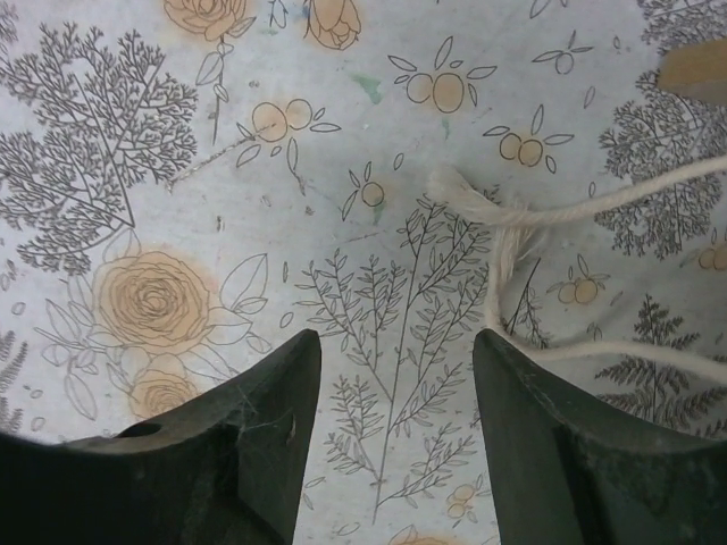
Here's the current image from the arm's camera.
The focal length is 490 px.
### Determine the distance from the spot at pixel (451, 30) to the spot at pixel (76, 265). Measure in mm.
Approximately 151 mm

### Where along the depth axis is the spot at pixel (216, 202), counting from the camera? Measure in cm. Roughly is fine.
Approximately 17 cm

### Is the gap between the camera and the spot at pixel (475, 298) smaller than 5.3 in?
No

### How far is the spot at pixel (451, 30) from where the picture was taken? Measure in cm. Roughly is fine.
Approximately 16 cm

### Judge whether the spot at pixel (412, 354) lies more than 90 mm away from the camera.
Yes

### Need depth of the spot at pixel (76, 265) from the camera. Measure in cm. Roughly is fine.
Approximately 18 cm

